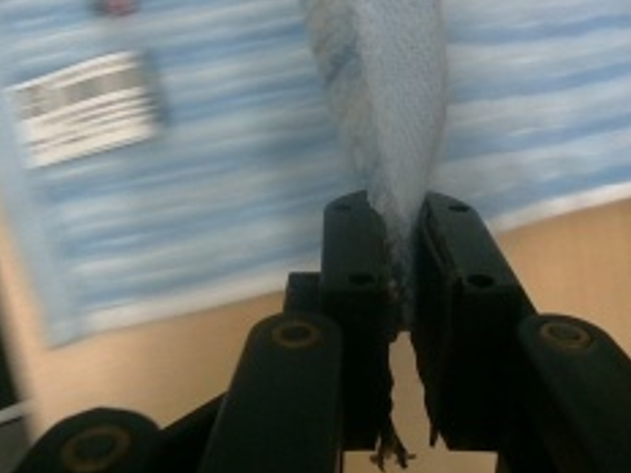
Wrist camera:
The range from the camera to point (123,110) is 19 centimetres.
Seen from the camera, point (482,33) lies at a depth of 21 centimetres.
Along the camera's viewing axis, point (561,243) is 22 centimetres out.
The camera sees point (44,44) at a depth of 18 centimetres.
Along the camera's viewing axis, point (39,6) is 18 centimetres out.
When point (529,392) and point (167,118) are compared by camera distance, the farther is point (167,118).
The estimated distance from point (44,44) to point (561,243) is 19 centimetres.
